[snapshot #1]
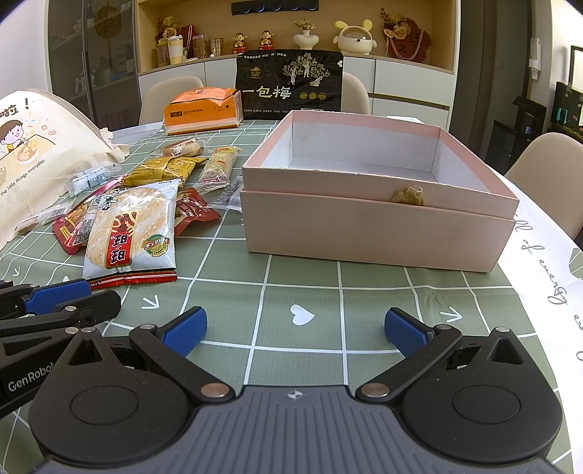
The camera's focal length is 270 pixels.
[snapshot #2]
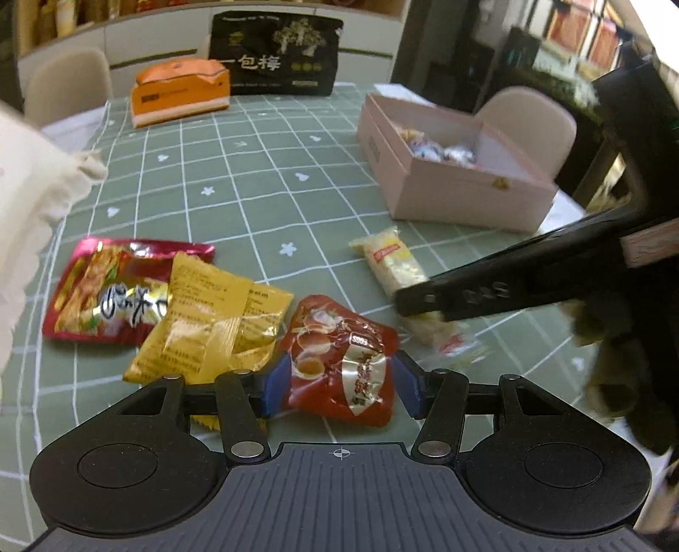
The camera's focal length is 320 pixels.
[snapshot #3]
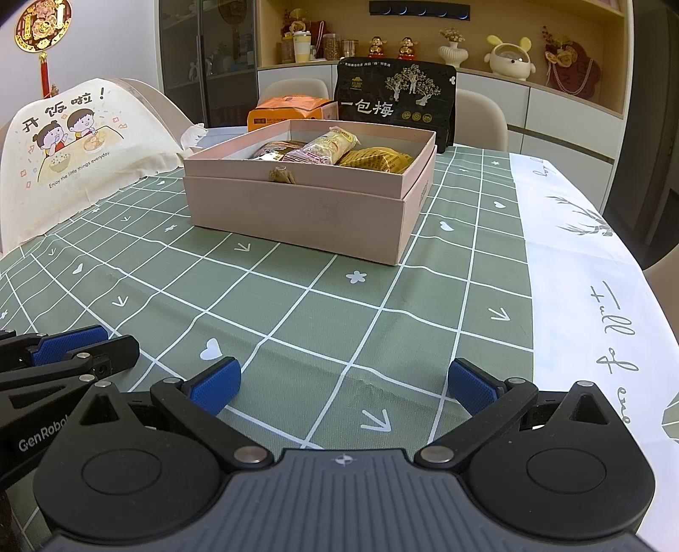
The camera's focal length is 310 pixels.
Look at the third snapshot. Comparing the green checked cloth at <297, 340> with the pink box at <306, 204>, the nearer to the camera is the green checked cloth.
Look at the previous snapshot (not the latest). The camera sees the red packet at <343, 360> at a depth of 16.5 cm.
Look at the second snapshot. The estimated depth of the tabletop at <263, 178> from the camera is 31.0 cm.
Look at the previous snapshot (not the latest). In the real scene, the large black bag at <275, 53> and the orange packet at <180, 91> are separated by 19.8 cm, point to point.
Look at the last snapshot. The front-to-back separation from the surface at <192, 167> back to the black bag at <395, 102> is 25.6 cm.
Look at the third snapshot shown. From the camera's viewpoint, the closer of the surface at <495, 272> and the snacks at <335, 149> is the surface at <495, 272>.
